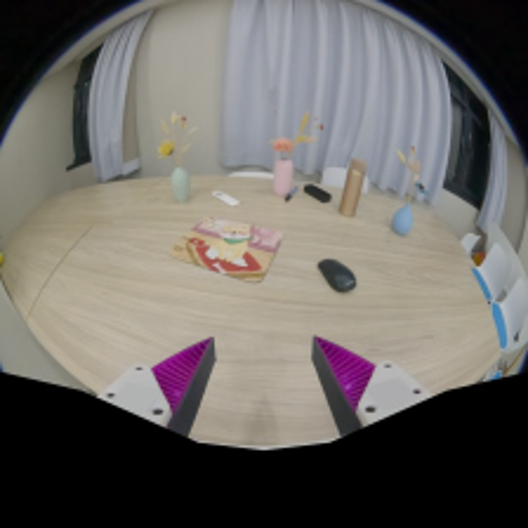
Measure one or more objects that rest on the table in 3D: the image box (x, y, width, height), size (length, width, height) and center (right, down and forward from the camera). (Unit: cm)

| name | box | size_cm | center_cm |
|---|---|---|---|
| black computer mouse | [318, 259, 38, 33] | [9.6, 5.5, 3.2] | [16.6, 2.6, 45.0] |

